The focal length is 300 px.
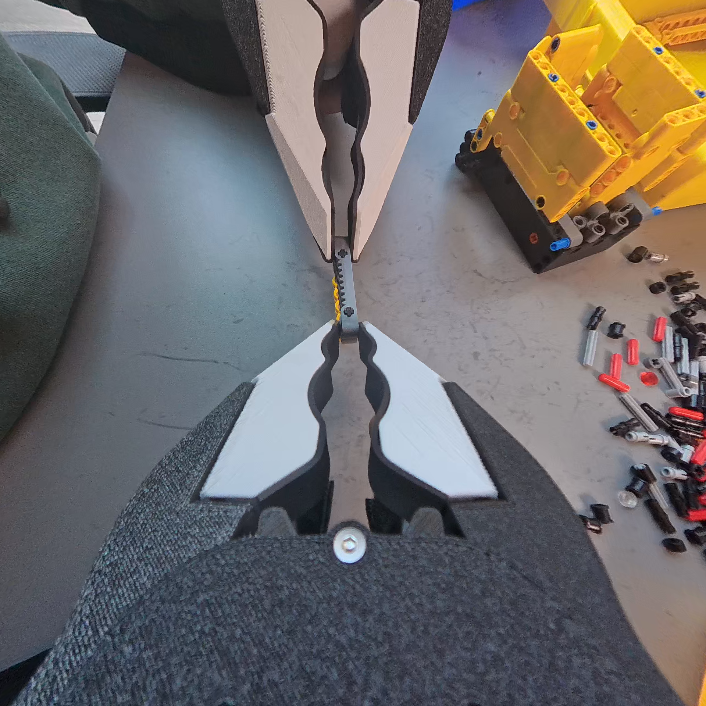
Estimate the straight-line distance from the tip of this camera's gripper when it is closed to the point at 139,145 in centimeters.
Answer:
20.8

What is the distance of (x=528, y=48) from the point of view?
255 mm

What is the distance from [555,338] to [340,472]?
0.152 metres

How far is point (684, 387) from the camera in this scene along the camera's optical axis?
0.168m

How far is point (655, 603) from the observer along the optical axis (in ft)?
0.479

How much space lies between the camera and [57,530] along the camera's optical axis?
143 mm

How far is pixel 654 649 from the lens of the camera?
0.462 ft

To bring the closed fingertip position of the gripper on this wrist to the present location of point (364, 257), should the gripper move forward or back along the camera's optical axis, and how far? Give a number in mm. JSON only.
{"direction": "forward", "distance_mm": 40}

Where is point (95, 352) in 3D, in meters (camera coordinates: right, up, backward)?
(-0.146, 0.000, -0.168)

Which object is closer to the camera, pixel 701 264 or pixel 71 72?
pixel 701 264

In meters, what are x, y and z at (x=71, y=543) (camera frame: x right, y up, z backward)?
(-0.135, -0.091, -0.142)

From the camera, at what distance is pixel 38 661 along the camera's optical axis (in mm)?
125

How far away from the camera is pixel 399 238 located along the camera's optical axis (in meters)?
0.198

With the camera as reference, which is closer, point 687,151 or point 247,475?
point 247,475

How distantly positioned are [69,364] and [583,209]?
303mm

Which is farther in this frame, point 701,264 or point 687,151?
point 701,264

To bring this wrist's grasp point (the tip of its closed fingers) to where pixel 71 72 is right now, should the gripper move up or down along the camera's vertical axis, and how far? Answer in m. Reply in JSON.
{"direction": "up", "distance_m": 0.269}

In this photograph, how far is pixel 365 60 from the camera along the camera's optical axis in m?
0.122

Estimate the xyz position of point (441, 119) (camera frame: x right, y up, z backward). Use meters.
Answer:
(0.068, 0.180, -0.229)

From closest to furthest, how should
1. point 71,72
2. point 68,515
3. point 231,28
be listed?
point 231,28, point 68,515, point 71,72

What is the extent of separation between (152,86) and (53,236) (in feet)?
0.518

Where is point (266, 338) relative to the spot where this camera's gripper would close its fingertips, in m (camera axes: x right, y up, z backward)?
(-0.051, -0.006, -0.022)

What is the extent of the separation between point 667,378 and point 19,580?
35.5 cm

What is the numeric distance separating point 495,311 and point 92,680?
205 millimetres

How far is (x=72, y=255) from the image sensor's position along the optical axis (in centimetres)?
16.2

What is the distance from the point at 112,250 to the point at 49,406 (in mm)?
97

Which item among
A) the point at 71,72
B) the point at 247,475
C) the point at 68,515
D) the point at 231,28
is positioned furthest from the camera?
the point at 71,72
